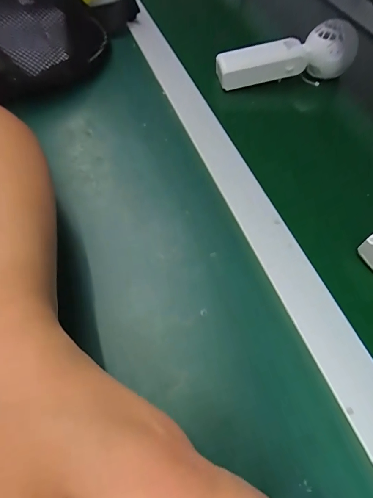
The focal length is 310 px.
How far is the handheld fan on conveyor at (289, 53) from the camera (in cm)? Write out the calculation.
Edge pixels: (219, 82), (359, 39)
Actual size ≈ 18.3 cm
Size in pixels = √((359 - 219)² + (82 - 39)²) = 146 px
Distance = focal length × actual size / size in pixels = 310 × 18.3 / 146 = 38.9 cm
